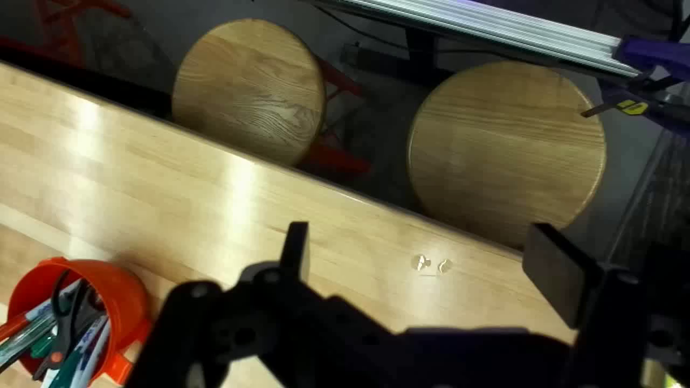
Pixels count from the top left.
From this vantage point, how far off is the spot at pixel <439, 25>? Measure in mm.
448 millimeters
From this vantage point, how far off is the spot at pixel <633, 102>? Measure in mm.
473 millimeters
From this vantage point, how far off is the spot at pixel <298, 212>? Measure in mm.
443 millimeters
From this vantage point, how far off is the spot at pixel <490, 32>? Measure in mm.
427 millimeters
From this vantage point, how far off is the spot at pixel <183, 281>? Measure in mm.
492 millimeters
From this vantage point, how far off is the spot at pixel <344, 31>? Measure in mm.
1372 millimeters
